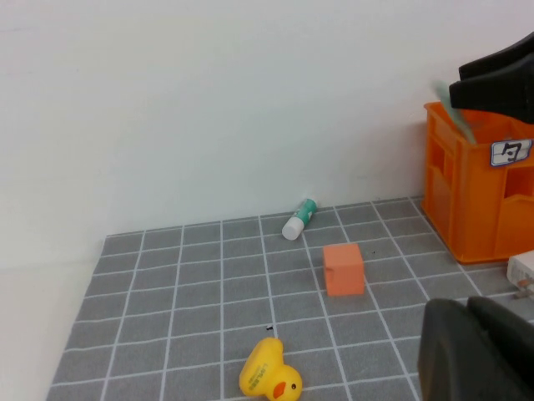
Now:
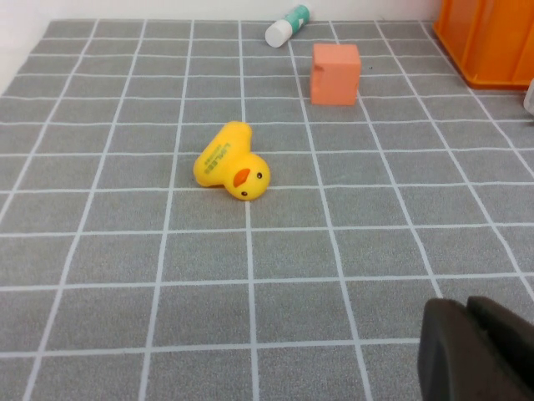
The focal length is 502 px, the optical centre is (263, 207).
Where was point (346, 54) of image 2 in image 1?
[350, 255]
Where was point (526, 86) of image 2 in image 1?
[506, 260]
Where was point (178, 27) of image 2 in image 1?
[209, 230]
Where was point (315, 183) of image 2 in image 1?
[340, 380]
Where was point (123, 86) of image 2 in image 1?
[172, 297]
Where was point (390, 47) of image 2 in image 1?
[387, 228]
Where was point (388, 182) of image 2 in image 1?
[401, 372]
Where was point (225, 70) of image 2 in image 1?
[253, 269]
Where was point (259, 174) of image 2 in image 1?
[293, 385]
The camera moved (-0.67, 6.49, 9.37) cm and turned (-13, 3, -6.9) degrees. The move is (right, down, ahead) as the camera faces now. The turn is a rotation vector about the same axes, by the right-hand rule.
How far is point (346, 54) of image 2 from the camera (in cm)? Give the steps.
Match in image 1: (350, 255)
Lens distortion: small
Corrected for the turn = (350, 255) rotated by (13, -3, 6.9) degrees = (324, 149)
Shift in y = 149 - 54 = 95 px
Pixels from centre = 149 - 207 = -58 px
Depth = (focal length * move down - pixels from centre * move ahead) / shift = (502 * 6.49 - (-58) * 9.37) / 95 = (3257.98 - (-543.46)) / 95 = 3801.44 / 95 = 40.0 cm
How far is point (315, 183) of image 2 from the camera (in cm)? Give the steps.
Match in image 1: (340, 380)
Lens distortion: small
Corrected for the turn = (340, 380) rotated by (13, -3, 6.9) degrees = (297, 265)
Shift in y = 265 - 183 = 82 px
Pixels from centre = 265 - 207 = 58 px
Depth = (focal length * move down - pixels from centre * move ahead) / shift = (502 * 6.49 - 58 * 9.37) / 82 = (3257.98 - 543.46) / 82 = 2714.52 / 82 = 33.1 cm
